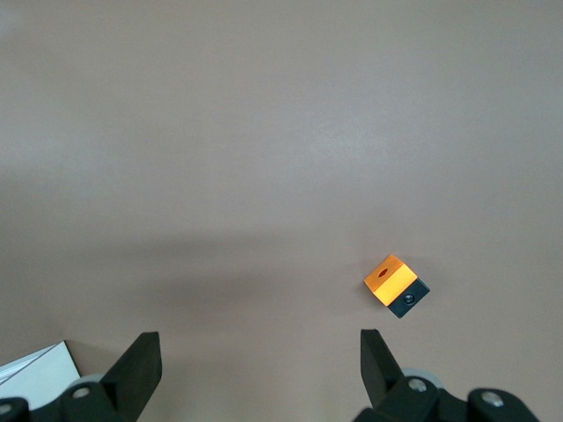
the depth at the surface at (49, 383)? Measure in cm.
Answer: 58.2 cm
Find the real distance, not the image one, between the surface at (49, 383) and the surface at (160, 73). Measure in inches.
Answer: 22.6 in
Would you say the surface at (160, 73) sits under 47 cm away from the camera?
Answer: No
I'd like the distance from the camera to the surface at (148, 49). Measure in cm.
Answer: 60.0 cm
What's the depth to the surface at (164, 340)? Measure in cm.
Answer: 65.5 cm
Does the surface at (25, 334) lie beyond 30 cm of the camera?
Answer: Yes
